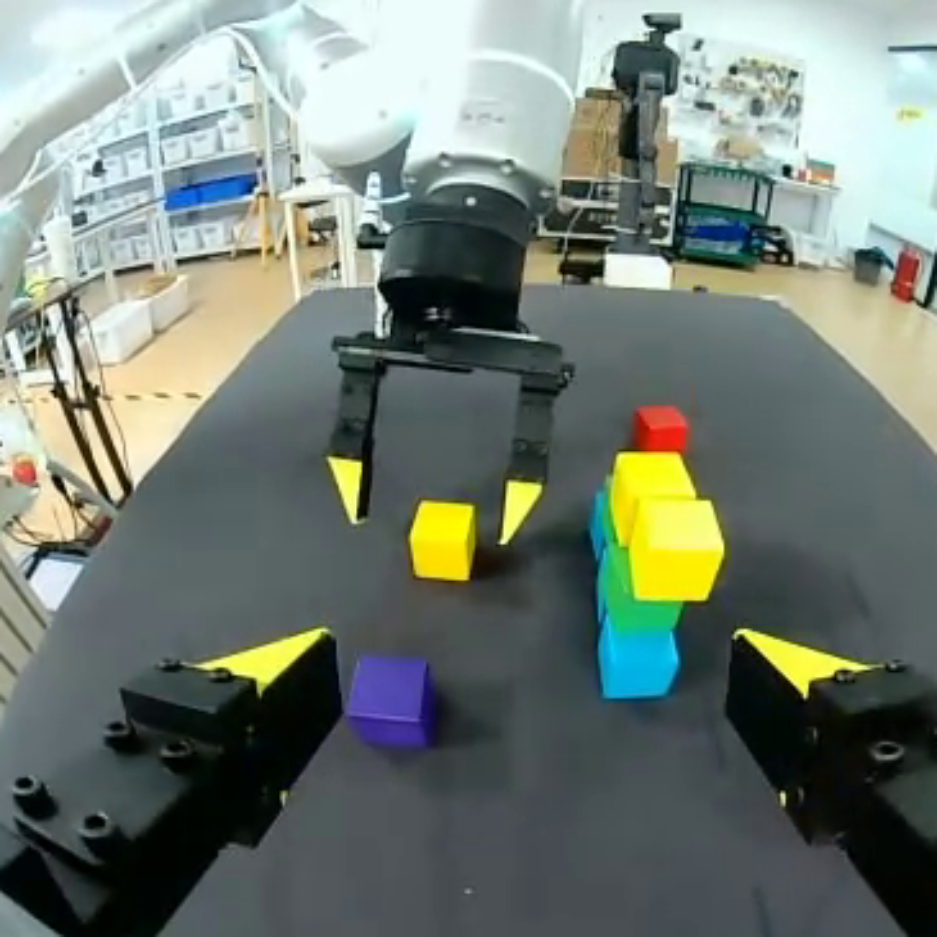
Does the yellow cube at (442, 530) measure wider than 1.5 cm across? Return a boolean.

true

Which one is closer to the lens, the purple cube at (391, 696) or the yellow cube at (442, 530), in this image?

The purple cube is the nearer one.

